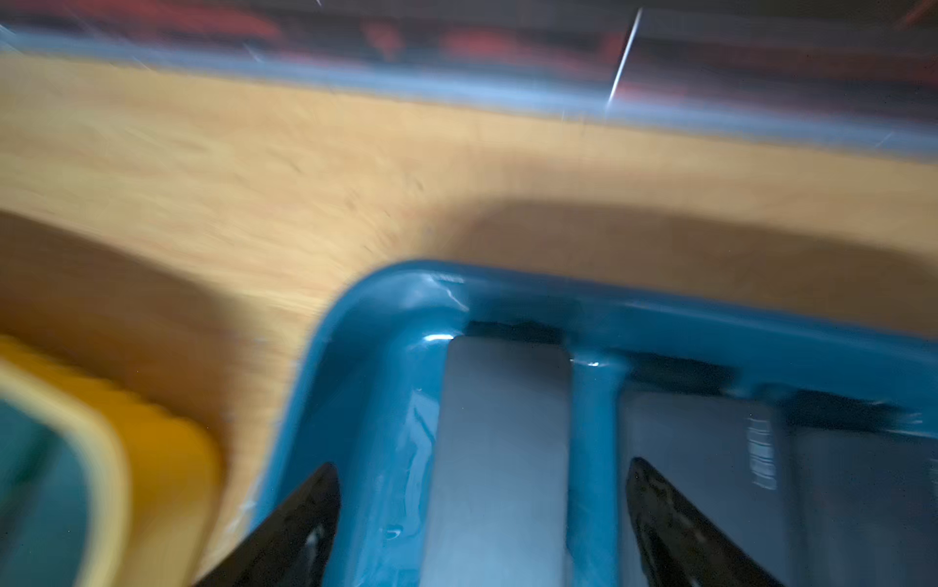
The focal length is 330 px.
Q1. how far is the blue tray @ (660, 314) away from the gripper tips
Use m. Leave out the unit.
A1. 0.094

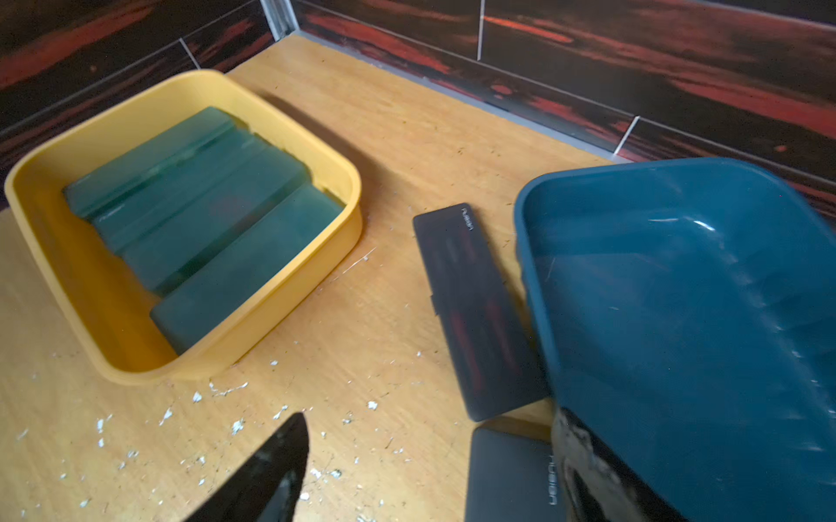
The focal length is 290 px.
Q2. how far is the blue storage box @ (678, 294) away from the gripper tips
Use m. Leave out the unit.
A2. 0.315

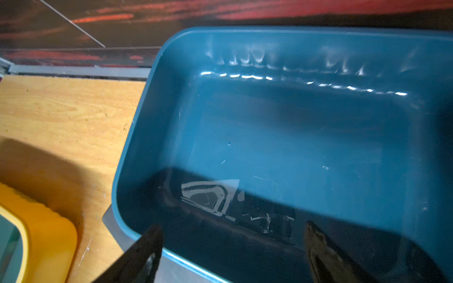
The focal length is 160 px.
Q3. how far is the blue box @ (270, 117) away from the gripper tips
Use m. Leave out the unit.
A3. 0.168

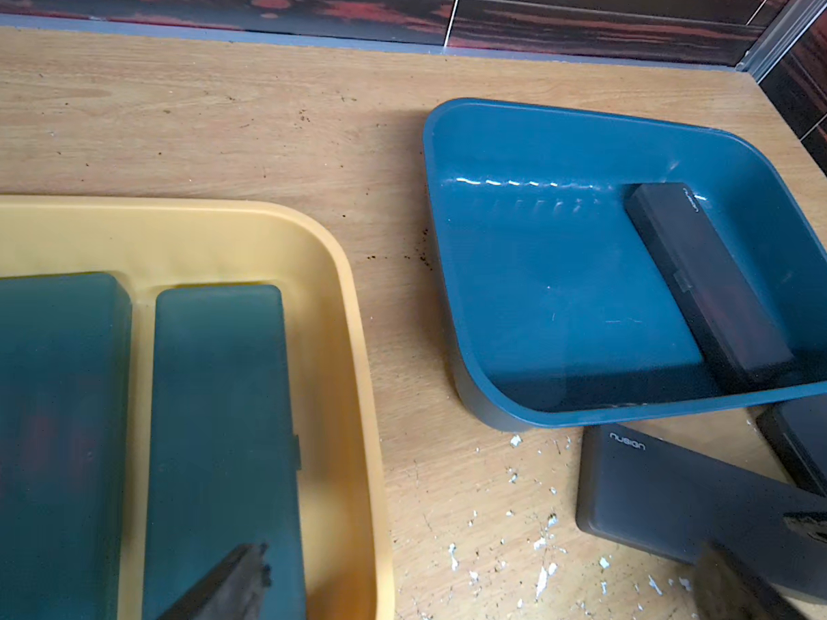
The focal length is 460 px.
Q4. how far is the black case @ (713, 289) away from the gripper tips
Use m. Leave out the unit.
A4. 0.383

